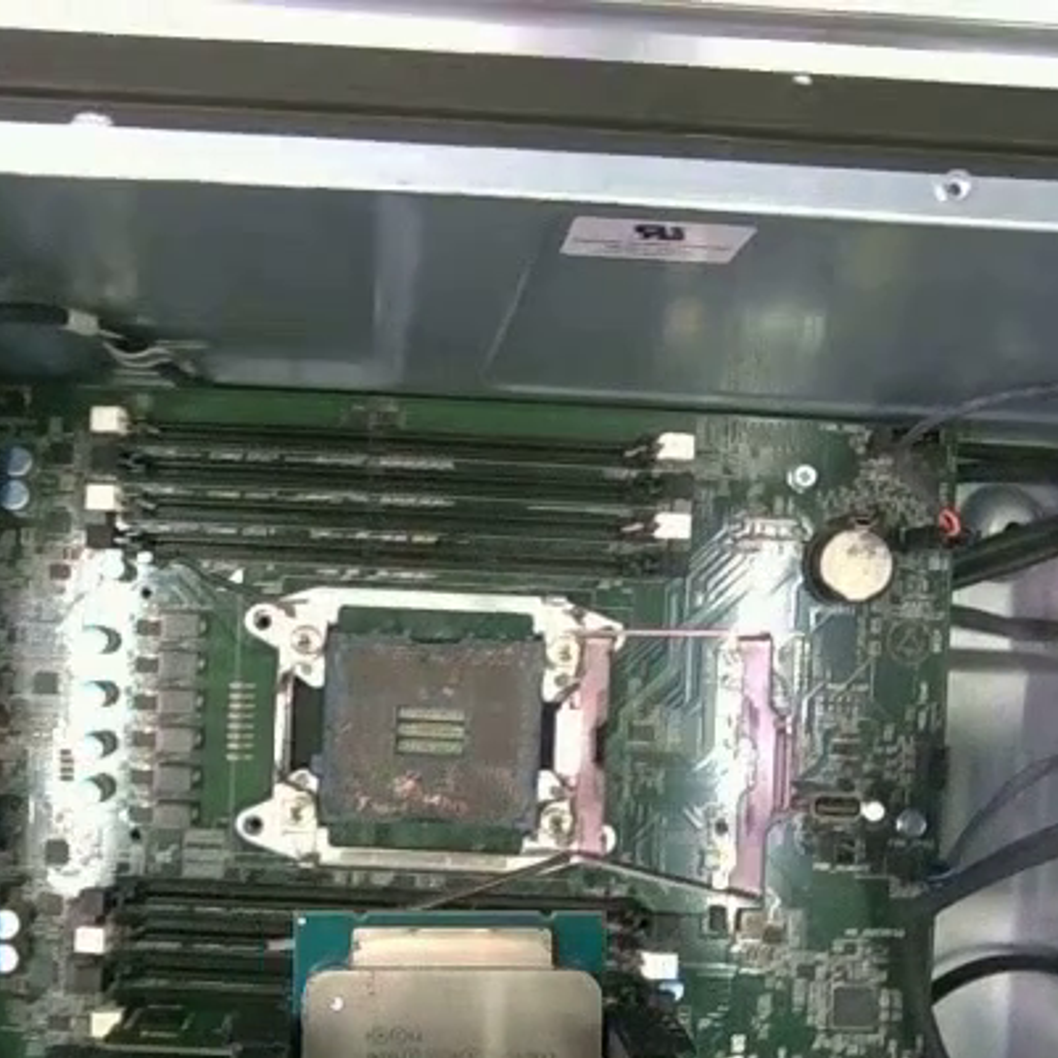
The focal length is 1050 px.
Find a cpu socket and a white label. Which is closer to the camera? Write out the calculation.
Cpu socket: at (428, 750), depth ~ 28.6 cm
White label: at (610, 238), depth ~ 17.8 cm
Depths: 17.8 < 28.6
Answer: white label
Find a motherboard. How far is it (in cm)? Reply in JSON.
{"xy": [228, 660], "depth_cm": 28.8}
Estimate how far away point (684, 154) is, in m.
0.14
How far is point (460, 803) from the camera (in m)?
0.29
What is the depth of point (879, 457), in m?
0.29
